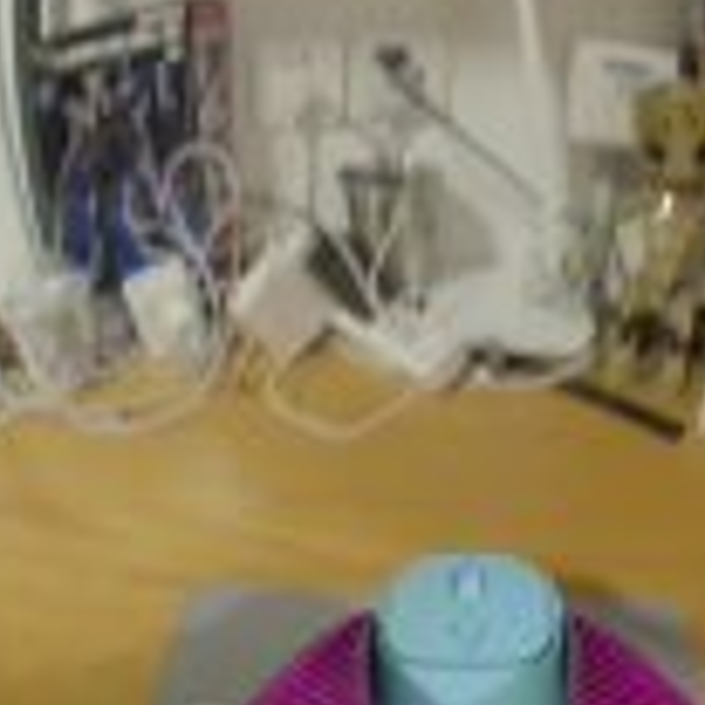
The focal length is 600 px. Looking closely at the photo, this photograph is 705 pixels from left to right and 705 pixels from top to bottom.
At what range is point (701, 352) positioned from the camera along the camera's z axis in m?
0.436

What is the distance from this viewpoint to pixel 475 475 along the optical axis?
1.201ft

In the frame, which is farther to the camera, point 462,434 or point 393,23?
point 393,23

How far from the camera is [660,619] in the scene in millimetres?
255

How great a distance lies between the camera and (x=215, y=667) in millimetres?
262

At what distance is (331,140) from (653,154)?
0.291 meters

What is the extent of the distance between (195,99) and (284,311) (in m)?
0.206

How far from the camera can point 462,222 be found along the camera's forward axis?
22.16 inches

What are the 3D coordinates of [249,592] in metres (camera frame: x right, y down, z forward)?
(-0.059, 0.126, 0.302)

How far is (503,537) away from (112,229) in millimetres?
455

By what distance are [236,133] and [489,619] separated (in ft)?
1.753

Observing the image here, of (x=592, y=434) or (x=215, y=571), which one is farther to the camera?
(x=592, y=434)

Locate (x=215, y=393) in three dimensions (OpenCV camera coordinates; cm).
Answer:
(-11.0, 3.1, 46.8)

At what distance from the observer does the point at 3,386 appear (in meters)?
0.488

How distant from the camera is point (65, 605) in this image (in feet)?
0.980

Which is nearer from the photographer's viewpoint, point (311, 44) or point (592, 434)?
point (592, 434)

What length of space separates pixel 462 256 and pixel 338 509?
0.317m

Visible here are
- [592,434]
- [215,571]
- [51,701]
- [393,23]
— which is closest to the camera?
[51,701]

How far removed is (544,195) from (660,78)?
0.145 meters

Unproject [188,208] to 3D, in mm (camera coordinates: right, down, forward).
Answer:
(-155, -132, 529)

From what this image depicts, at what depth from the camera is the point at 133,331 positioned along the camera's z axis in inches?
21.78

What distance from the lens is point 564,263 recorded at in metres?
0.491

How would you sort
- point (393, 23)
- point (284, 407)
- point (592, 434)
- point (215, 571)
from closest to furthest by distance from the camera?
point (215, 571) < point (592, 434) < point (284, 407) < point (393, 23)
